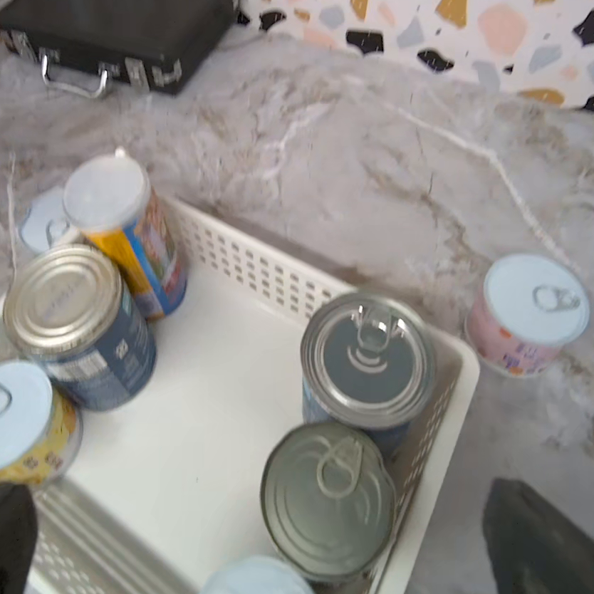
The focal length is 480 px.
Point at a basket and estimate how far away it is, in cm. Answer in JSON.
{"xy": [152, 515], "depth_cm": 36.0}
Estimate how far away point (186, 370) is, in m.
0.423
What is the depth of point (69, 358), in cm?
32.9
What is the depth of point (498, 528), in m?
0.093
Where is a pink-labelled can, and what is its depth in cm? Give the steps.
Location: (531, 308)
Endpoints: (501, 370), (555, 262)
Apparent size = sqrt((555 - 501)**2 + (370 - 262)**2) = 121 px
Real size ~ 9.1 cm
Distance from the camera = focal length * real size / apparent size = 480 * 9.1 / 121 = 36.1 cm
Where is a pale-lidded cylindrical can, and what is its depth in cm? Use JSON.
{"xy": [75, 325], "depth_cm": 33.1}
